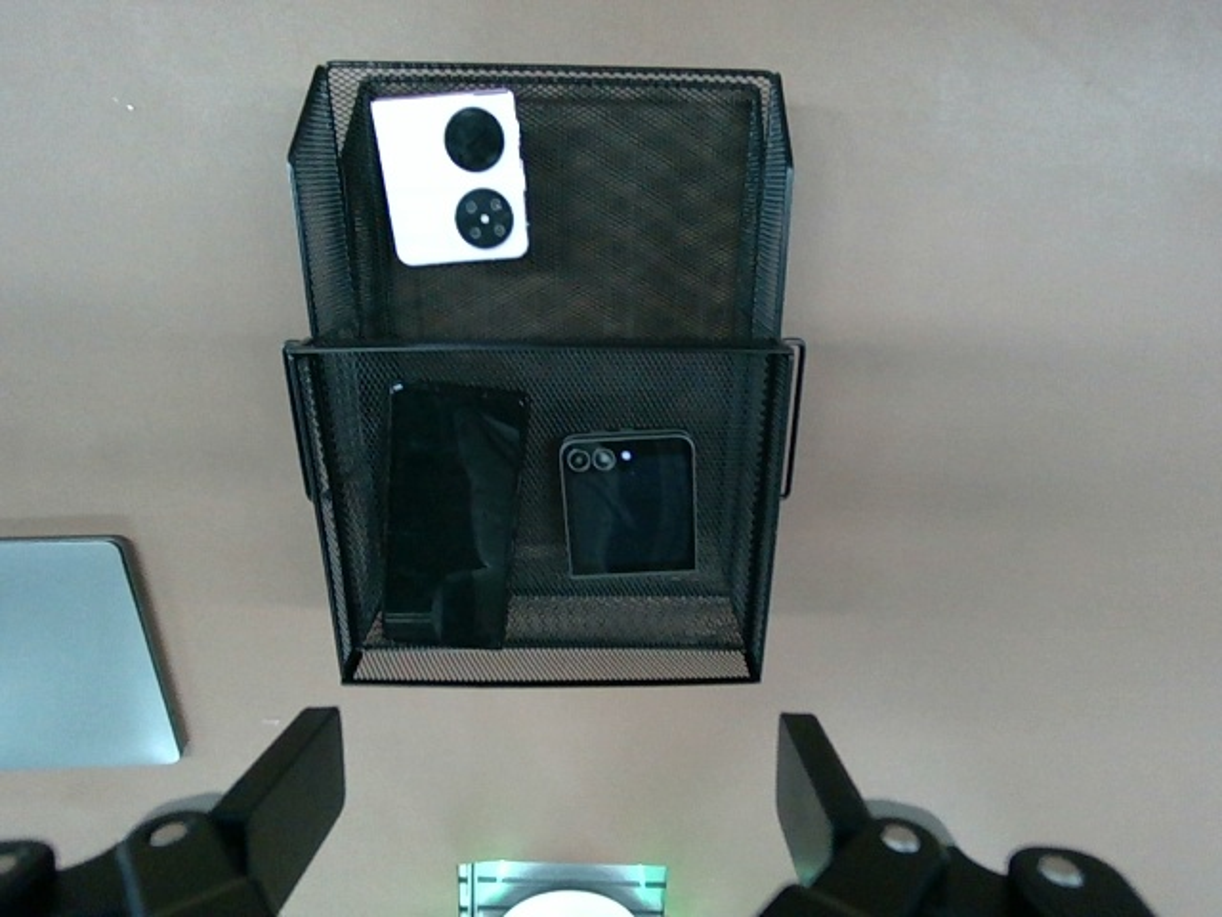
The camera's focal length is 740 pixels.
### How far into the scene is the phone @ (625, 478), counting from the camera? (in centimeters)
The camera sees the phone @ (625, 478) at a depth of 45.0 centimeters.

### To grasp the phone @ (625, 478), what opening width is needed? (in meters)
A gripper closing on the phone @ (625, 478) needs an opening of about 0.080 meters.

